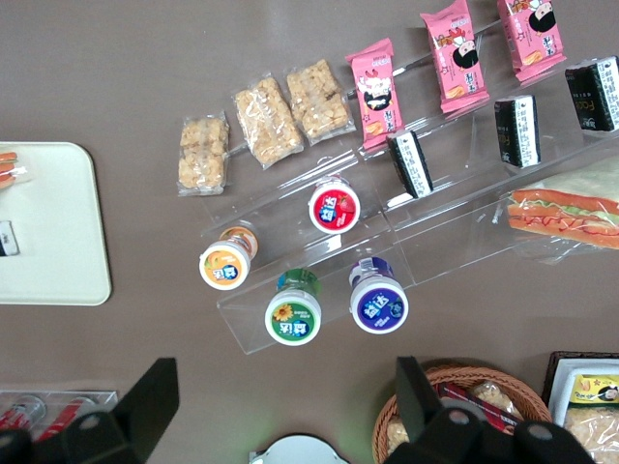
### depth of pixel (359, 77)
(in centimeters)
46.3 cm

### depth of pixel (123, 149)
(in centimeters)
56.0 cm

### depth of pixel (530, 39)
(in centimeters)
44.2 cm

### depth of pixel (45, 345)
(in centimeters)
65.5 cm

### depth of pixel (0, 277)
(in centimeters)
62.1 cm

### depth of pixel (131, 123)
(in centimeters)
54.9 cm

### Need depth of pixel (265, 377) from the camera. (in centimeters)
65.6 cm

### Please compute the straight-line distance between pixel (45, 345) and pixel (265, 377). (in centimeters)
39.4 cm

